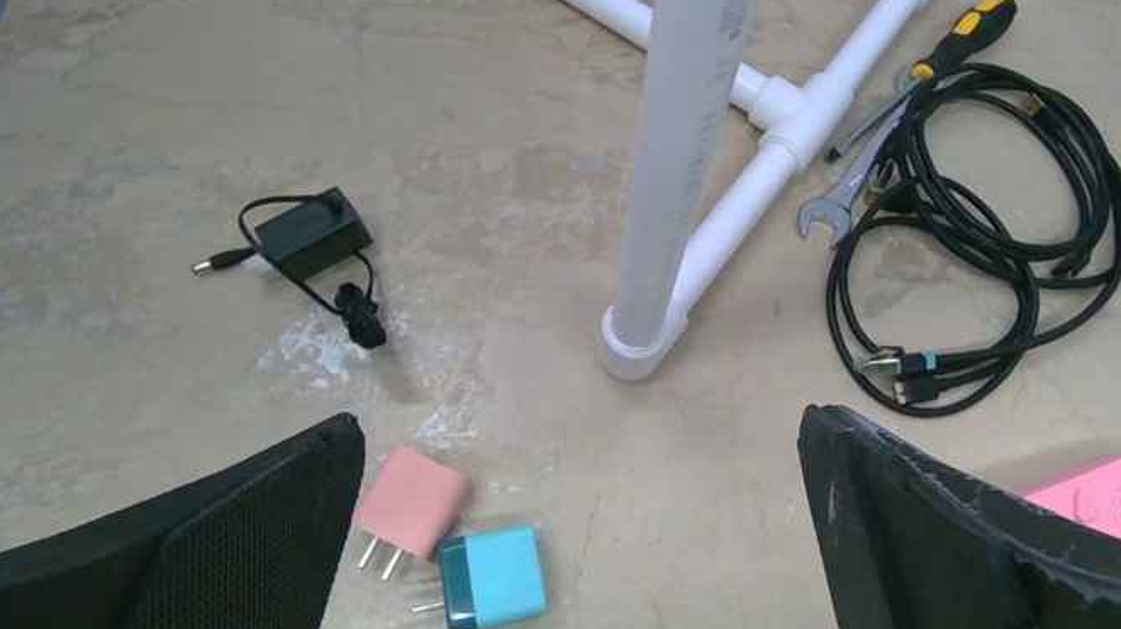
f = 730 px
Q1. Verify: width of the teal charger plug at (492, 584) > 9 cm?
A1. No.

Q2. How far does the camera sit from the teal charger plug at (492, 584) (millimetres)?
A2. The depth is 326 mm.

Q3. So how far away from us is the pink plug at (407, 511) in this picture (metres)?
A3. Depth: 0.335 m.

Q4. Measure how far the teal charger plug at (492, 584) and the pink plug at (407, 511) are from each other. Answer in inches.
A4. About 2.0 in apart.

